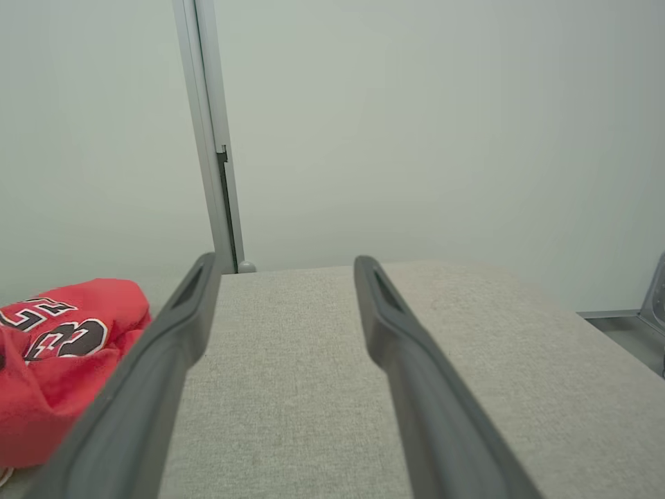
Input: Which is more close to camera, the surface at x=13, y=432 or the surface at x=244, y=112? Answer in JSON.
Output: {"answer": "surface at x=13, y=432"}
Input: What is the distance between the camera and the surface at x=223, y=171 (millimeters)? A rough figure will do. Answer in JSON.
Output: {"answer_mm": 676}
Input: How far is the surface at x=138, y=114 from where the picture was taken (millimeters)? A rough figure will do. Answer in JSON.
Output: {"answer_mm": 597}
